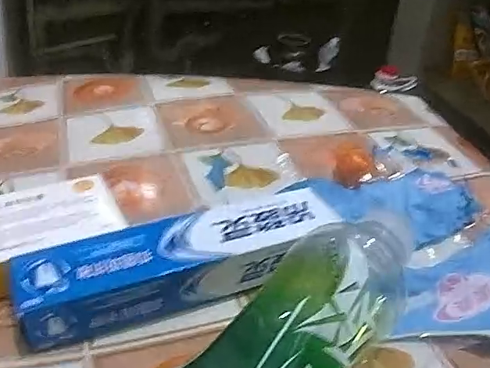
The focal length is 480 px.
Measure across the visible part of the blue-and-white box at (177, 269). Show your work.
True size ~ 5.4 cm
Edges: (165, 219), (187, 308)
Apparent size = sqrt((187 - 165)**2 + (308 - 219)**2) = 92 px
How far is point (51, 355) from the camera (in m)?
0.239
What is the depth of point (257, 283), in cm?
29.9
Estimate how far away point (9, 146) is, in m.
0.395
